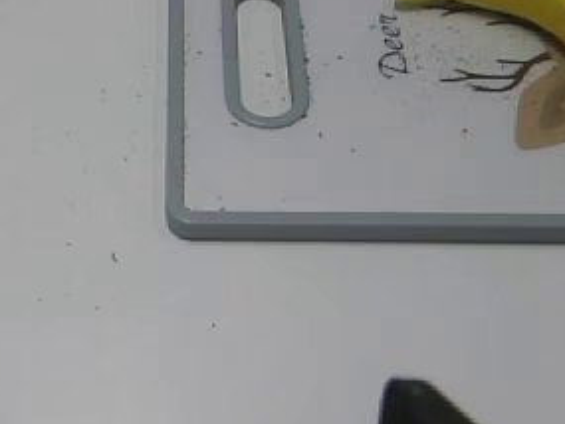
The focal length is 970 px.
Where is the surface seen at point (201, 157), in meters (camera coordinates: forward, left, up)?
(0.441, 0.037, 0.025)

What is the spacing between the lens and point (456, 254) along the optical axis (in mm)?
425

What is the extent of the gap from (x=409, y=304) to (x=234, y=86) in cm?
13.8

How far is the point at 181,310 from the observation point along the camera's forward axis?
39.6 cm

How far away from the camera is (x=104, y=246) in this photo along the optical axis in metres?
0.412

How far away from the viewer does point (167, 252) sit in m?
0.412

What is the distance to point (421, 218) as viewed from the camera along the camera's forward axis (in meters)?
0.427

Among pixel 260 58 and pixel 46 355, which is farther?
pixel 260 58

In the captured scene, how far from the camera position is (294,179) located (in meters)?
0.437

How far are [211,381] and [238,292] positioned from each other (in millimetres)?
43

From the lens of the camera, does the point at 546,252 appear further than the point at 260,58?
No

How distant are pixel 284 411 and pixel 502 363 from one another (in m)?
0.088

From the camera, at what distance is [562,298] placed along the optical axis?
41.6 centimetres

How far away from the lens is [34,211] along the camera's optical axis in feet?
1.378

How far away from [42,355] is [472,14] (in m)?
0.281

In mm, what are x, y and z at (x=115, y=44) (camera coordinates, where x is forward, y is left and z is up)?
(487, 84, 85)

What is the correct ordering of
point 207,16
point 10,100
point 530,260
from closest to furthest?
point 530,260
point 10,100
point 207,16

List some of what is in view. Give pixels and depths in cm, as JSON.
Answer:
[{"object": "board", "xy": [318, 173], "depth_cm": 43.9}]
